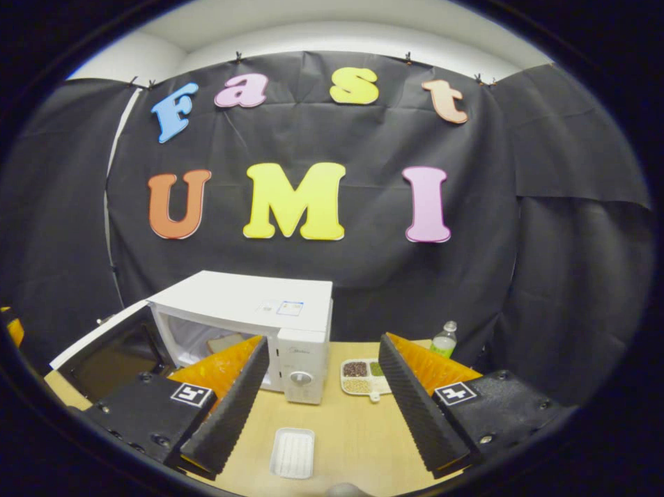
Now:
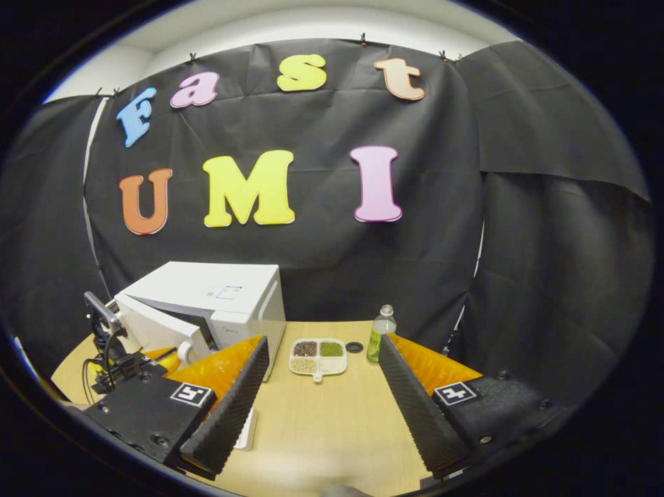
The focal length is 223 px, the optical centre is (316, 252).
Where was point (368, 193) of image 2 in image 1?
[420, 213]
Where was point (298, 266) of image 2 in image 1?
[343, 285]
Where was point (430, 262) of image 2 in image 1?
[469, 283]
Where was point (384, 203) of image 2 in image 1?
[434, 224]
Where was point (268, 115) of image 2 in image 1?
[319, 126]
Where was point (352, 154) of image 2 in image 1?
[405, 173]
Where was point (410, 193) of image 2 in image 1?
[456, 216]
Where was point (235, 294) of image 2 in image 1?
[298, 311]
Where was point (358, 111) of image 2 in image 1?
[409, 131]
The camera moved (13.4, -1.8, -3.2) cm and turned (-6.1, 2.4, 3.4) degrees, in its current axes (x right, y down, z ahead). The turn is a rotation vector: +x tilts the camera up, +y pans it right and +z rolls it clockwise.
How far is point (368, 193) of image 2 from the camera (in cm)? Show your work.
Same point in image 1: (420, 213)
Lens distortion: too large to triangulate
Depth ≈ 73.2 cm
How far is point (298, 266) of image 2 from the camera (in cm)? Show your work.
Same point in image 1: (343, 285)
Lens distortion: small
Without the rotation = (343, 285) rotated by (6.1, -2.4, -3.4) degrees = (335, 260)
Disparity in x = 335 − 298 = 37 px
Pixels from centre = 335 − 316 = 19 px
Depth = (focal length × move right − pixels from centre × move ahead) / disparity = (223 × 13.4 − 19 × (-3.2)) / 37 = (2988.2 − (-60.8)) / 37 = 3049 / 37 = 82.4 cm
